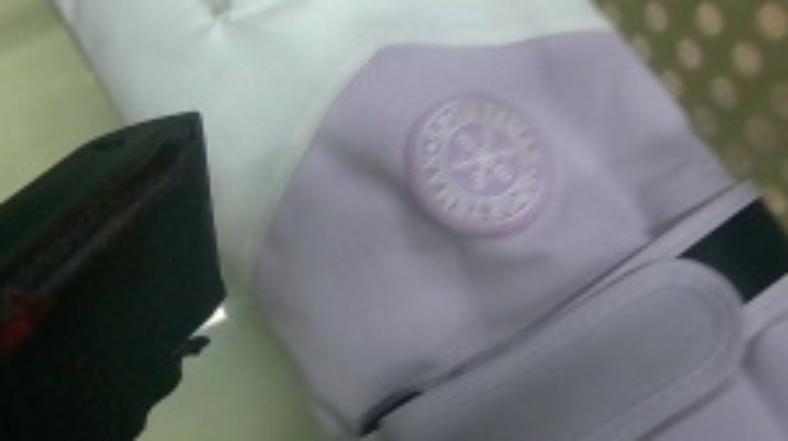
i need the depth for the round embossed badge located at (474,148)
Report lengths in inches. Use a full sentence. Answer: The estimated depth of the round embossed badge located at (474,148) from the camera is 6.1 inches.
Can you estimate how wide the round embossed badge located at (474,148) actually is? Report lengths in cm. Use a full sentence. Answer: The real-world width of the round embossed badge located at (474,148) is close to 2.8 centimeters.
